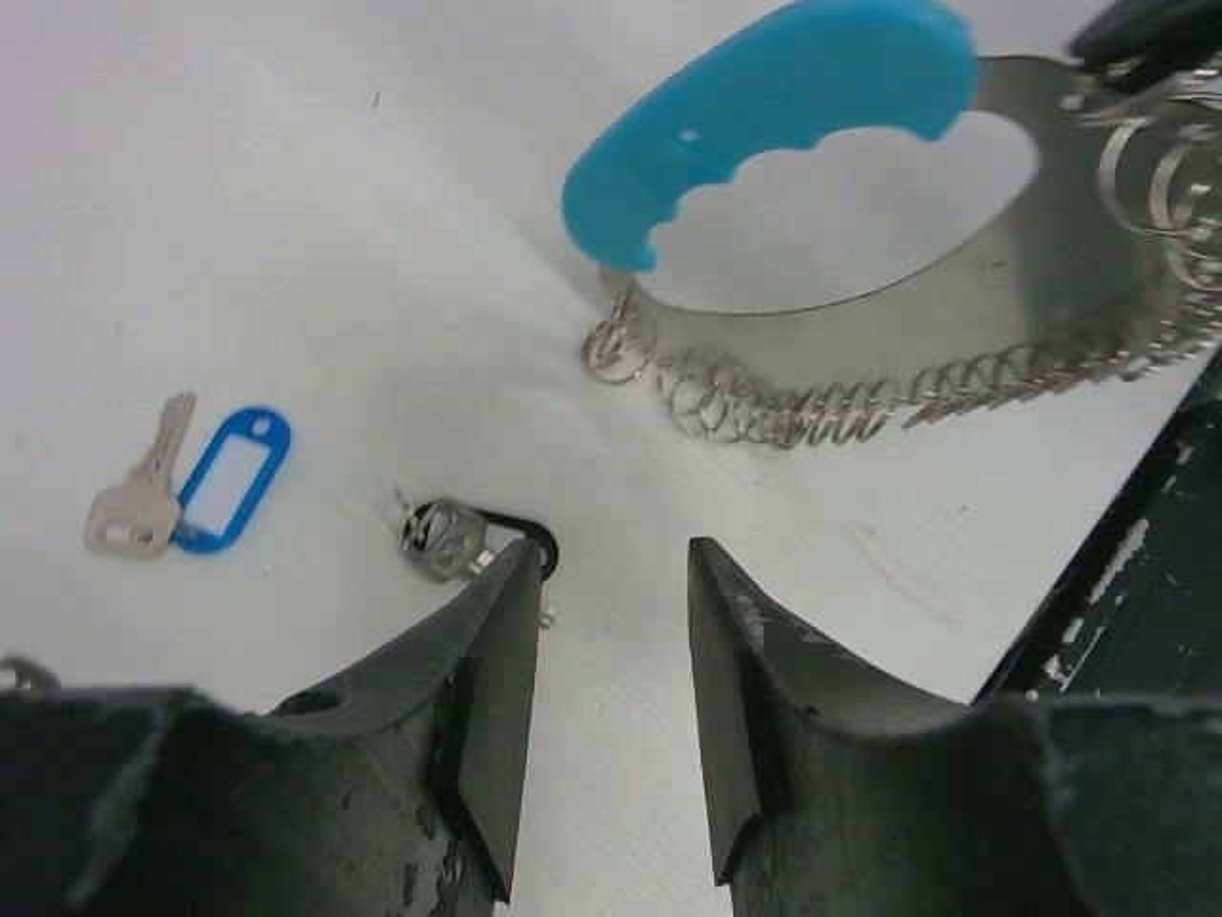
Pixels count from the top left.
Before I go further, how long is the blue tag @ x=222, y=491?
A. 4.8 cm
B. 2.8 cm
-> A
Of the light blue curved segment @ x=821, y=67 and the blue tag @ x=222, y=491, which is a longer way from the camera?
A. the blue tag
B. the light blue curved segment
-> A
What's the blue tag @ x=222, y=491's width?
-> 2.2 cm.
